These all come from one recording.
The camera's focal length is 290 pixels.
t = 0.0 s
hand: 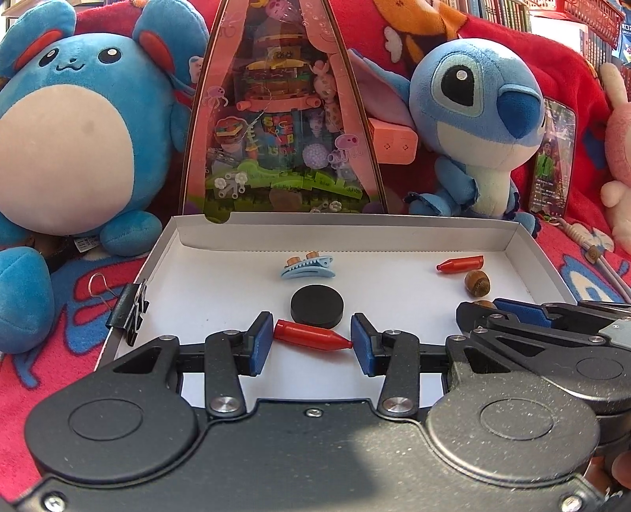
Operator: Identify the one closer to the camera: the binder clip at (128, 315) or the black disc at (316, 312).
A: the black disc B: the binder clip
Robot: B
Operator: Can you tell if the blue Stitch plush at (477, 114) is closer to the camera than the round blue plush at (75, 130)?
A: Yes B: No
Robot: B
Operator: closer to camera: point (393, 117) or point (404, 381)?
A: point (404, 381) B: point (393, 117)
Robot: A
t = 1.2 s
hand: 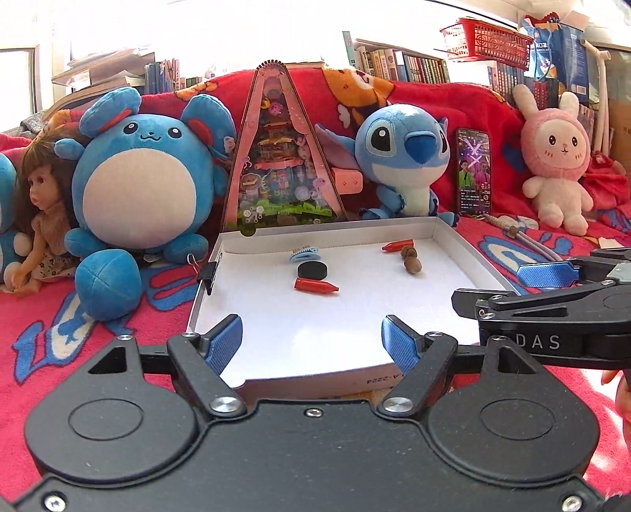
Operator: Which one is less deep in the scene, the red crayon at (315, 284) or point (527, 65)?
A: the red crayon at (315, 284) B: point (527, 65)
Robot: A
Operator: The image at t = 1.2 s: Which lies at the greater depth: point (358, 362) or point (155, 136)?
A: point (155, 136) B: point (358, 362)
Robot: A
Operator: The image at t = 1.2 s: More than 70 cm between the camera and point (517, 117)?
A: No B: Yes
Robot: A
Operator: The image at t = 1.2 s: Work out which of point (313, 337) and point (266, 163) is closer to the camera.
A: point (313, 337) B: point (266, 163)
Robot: A
